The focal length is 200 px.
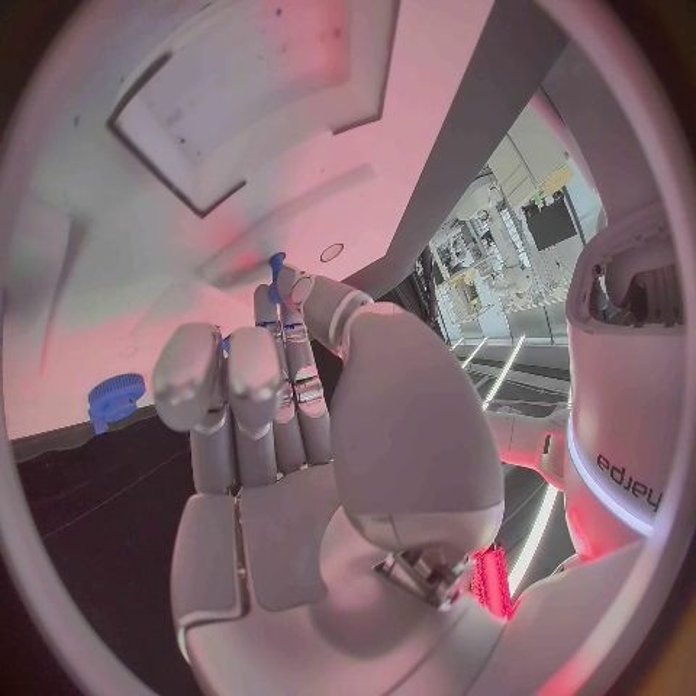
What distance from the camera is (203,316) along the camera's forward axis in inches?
4.95

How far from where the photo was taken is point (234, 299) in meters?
0.136

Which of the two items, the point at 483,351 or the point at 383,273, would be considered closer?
the point at 383,273

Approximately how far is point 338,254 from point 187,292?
0.422 ft

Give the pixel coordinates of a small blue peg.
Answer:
(276, 268)

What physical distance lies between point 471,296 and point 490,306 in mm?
1091

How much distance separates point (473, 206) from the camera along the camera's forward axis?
1782mm

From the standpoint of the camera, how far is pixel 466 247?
2.965 m

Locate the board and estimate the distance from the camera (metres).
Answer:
(219, 174), 0.041 metres

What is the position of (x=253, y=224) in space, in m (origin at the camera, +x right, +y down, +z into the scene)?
(-0.045, -0.050, 0.086)

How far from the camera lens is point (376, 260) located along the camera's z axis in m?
0.271

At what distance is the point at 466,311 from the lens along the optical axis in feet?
9.081

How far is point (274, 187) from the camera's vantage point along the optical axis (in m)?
0.074

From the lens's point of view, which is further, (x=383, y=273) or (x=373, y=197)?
(x=383, y=273)

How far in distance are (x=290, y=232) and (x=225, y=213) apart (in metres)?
0.045

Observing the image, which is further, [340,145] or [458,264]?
[458,264]

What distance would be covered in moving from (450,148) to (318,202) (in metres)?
0.115

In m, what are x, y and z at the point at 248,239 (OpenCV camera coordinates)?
(-0.050, -0.047, 0.094)

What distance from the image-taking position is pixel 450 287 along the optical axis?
278.3 centimetres
